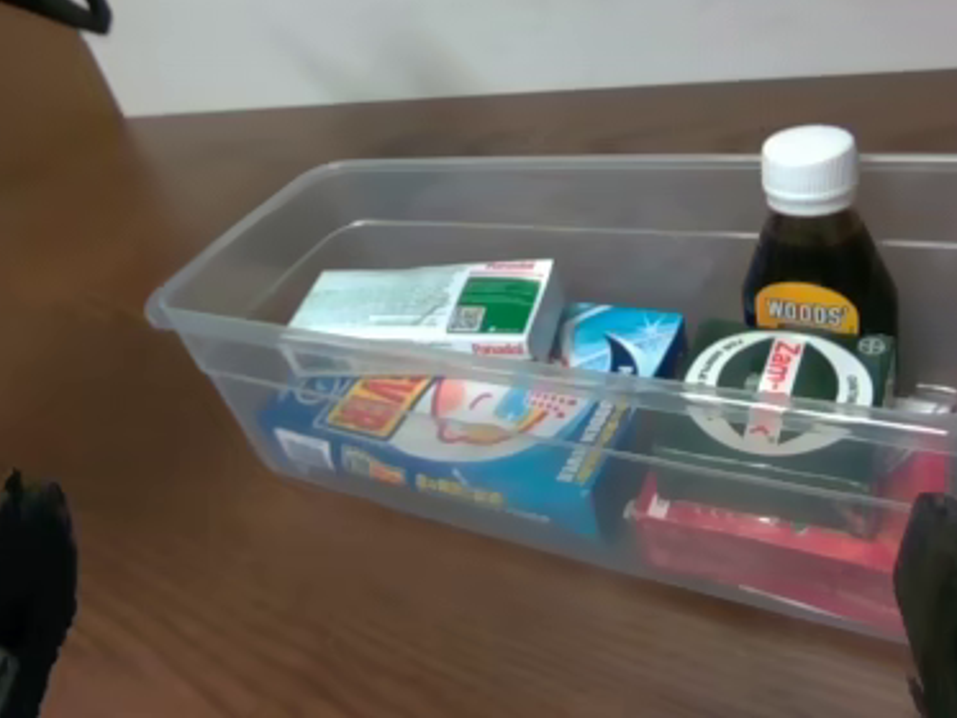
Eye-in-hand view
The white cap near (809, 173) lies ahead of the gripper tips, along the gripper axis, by 0.19 metres.
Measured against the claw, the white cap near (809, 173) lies right.
